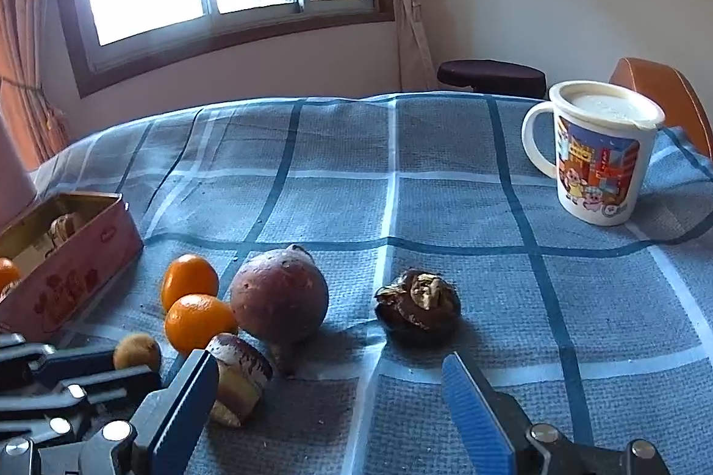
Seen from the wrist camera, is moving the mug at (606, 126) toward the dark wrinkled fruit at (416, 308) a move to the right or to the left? left
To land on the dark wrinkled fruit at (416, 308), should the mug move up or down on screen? down
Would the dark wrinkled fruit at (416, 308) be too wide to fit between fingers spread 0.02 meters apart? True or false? True
